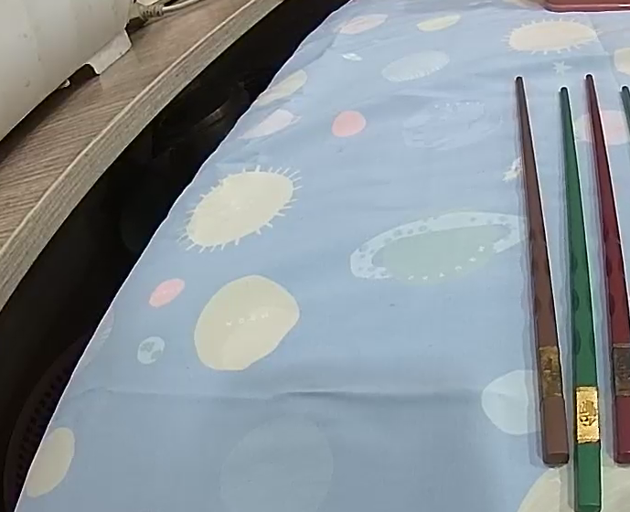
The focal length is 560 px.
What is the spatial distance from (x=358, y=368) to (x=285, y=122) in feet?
0.700

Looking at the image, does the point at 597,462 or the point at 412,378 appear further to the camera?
the point at 412,378

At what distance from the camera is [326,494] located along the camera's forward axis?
0.536 ft

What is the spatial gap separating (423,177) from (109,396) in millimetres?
177

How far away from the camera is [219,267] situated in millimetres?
272

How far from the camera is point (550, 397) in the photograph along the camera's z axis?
0.155 metres

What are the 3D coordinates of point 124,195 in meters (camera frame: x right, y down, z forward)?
(-0.240, -0.080, 0.674)

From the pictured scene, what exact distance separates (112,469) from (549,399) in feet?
0.549

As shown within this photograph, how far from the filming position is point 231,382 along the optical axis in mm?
214

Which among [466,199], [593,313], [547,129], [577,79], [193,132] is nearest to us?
[593,313]

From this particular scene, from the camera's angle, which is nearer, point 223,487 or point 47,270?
point 223,487

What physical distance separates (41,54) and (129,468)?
0.297 metres

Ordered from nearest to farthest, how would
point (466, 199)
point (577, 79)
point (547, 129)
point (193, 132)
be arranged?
point (466, 199) < point (547, 129) < point (577, 79) < point (193, 132)

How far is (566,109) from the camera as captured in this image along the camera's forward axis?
27.2 cm

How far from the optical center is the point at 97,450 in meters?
0.215

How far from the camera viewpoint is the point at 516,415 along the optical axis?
15.8cm

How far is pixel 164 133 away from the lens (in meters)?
0.628

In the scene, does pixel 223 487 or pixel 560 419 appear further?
pixel 223 487

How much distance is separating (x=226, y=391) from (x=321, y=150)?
6.25 inches

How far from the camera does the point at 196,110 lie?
61.5 centimetres

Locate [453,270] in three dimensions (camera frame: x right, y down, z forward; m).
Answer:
(0.053, 0.005, 0.214)

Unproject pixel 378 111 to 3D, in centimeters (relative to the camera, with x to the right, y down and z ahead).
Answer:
(3.5, -8.8, 33.3)

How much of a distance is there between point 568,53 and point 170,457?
1.060 ft
